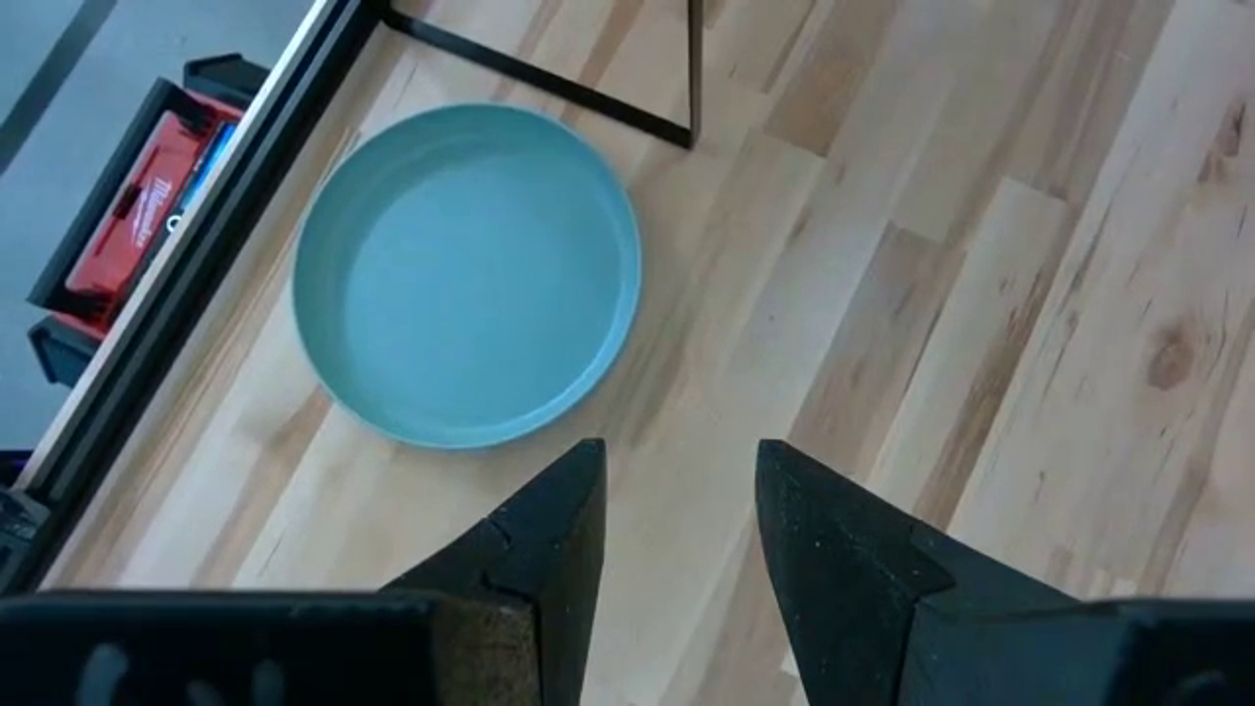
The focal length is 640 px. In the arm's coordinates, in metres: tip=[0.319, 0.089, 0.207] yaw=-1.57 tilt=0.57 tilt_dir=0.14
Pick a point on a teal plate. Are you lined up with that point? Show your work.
Teal plate: pixel (467, 273)
Spot straight below the gripper: (693, 489)
Gap right in the picture ≈ -0.120 m
Gap up in the picture ≈ 0.116 m
Picture right, in the arm's axes = (cos(yaw), sin(yaw)) = (cos(-1.57), sin(-1.57)) = (0.001, -1.000)
Picture up, in the arm's axes = (-sin(yaw), cos(yaw)) = (1.000, 0.001)
Move = gap right · picture right + gap up · picture up = -0.120 · (0.001, -1.000) + 0.116 · (1.000, 0.001) = (0.116, 0.120) m
Target = tip + move = (0.319, 0.089) + (0.116, 0.120) = (0.435, 0.209) m
Distance to move = √(0.116² + 0.120²) = 0.167 m
Lined up (within 0.02 m)? 0.167 ≥ 0.02, so no
